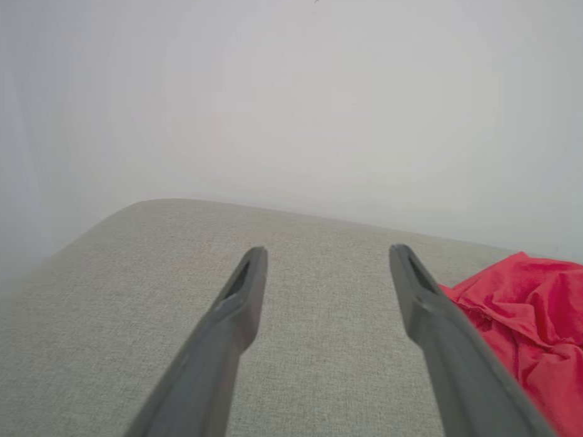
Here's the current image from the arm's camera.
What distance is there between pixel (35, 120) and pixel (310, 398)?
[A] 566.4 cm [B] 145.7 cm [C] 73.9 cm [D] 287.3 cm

C

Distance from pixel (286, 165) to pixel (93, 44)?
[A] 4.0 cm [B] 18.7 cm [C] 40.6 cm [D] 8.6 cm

C

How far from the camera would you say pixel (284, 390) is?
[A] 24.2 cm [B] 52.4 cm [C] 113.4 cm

A

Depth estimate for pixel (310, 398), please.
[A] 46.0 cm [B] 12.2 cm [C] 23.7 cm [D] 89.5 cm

C

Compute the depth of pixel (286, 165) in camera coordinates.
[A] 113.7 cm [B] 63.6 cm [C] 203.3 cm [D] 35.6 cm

B

